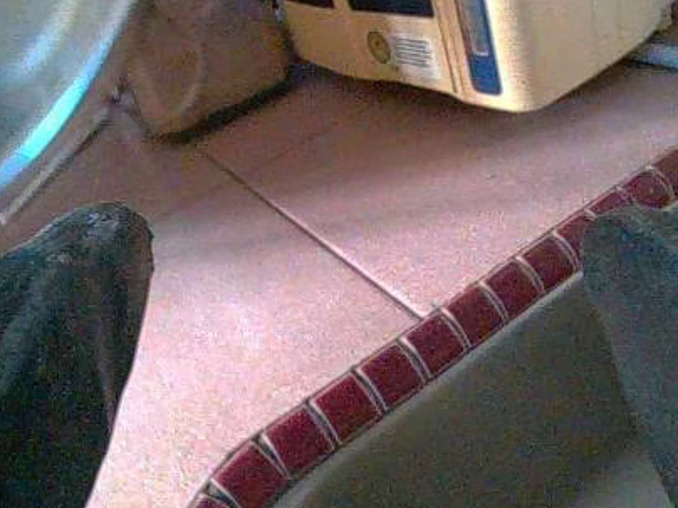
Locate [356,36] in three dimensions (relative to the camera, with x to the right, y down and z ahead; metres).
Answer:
(0.010, -0.126, 0.379)

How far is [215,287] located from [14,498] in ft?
0.820

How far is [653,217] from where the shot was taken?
0.089m

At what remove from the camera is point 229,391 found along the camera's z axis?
25.4 centimetres

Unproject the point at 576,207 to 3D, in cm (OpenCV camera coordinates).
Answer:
(9.9, -2.0, 28.0)

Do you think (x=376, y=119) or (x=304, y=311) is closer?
(x=304, y=311)

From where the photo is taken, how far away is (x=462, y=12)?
0.981 feet

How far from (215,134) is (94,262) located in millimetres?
386

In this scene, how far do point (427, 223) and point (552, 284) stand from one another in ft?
0.209

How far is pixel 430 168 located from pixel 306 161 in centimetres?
8.0

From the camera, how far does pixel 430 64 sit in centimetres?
33.8

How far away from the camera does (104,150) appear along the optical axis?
494 millimetres

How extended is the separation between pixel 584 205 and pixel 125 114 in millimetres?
398

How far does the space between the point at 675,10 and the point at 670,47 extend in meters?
0.062

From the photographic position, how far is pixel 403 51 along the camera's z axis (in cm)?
34.9

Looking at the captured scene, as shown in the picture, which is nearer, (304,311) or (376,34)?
(304,311)

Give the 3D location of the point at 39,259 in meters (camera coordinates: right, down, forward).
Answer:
(-0.034, 0.000, 0.076)

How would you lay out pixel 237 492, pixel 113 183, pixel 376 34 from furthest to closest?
1. pixel 113 183
2. pixel 376 34
3. pixel 237 492

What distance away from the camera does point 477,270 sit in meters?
0.267

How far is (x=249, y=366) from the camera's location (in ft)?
0.856

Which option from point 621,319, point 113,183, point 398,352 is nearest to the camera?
point 621,319

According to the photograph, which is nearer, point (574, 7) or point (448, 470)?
point (448, 470)

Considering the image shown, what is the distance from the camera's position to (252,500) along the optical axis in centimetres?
22.0
